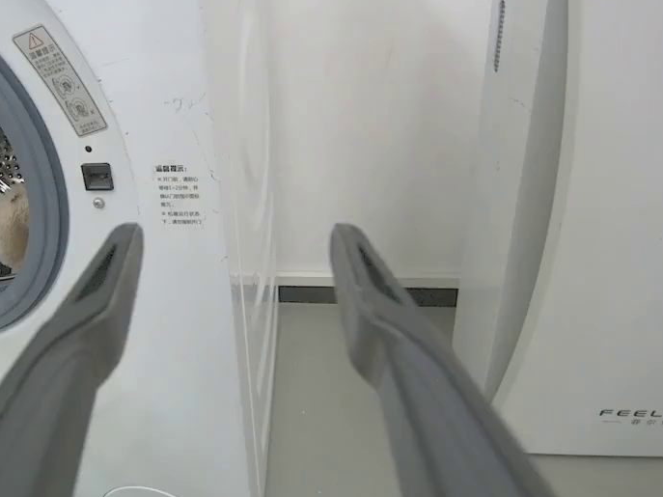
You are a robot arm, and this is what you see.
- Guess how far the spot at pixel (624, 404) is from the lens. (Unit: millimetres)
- Roughly 655 mm from the viewpoint.
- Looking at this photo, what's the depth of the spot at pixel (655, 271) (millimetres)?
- It's about 546 mm away.
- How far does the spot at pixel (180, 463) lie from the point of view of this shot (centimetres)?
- Close to 46.4 cm.
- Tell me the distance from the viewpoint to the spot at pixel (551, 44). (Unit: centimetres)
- Depth: 47.3 cm.
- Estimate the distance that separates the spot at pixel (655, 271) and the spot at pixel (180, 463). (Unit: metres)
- They're about 0.511 m apart.
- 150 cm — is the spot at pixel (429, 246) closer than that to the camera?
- yes
